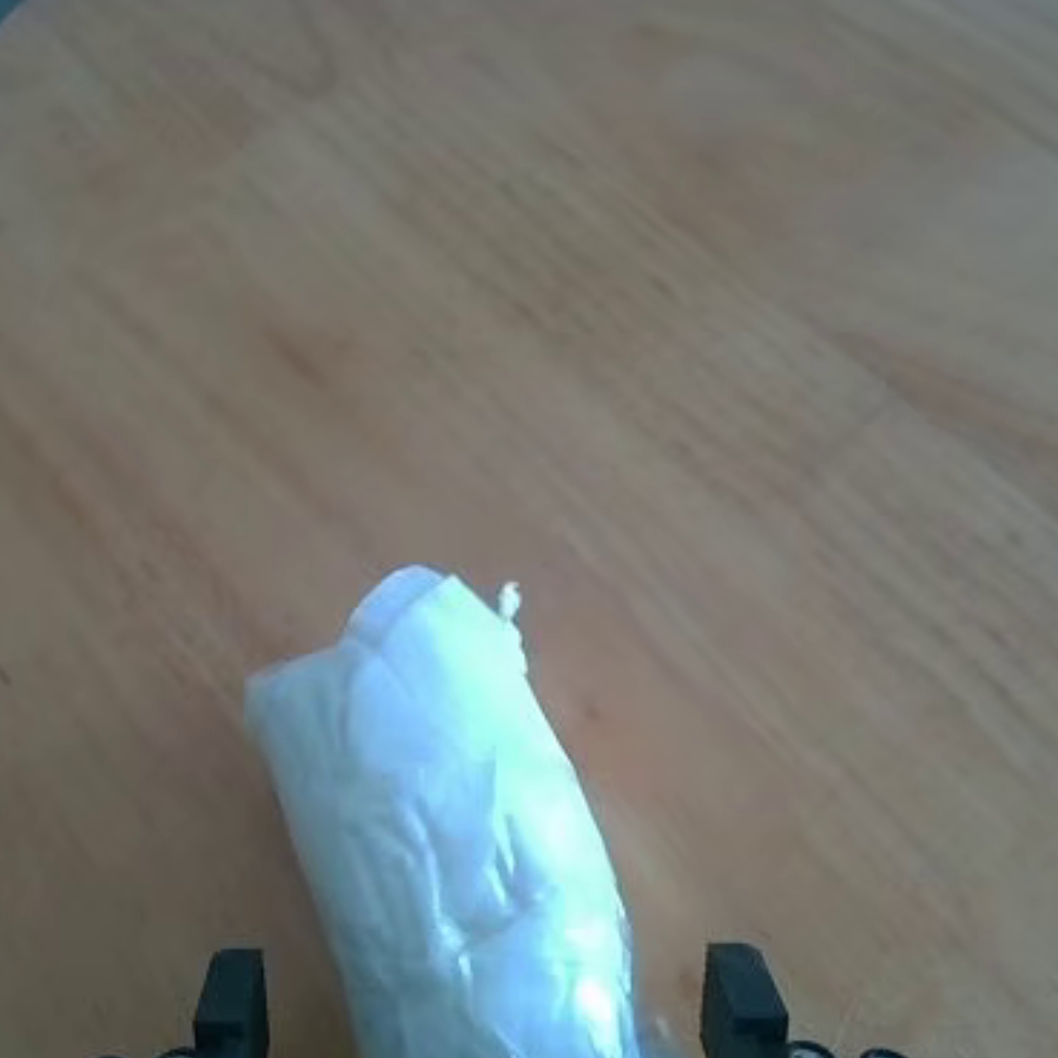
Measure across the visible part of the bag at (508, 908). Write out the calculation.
Physical size ≈ 4.2 cm
Edges: (340, 971), (614, 869)
Size in the image = √((614 − 340)² + (971 − 869)²) = 292 px
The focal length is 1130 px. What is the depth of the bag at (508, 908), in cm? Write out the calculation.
Distance = focal length × physical size ÷ size in the image = 1130 × 4.2 ÷ 292 = 16.3 cm
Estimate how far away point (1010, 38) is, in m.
0.272
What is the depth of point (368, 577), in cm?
23.2
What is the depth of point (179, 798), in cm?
21.6
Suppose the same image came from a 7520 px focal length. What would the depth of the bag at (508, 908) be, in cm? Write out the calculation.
Distance = focal length × physical size ÷ size in the image = 7520 × 4.2 ÷ 292 = 108.2 cm
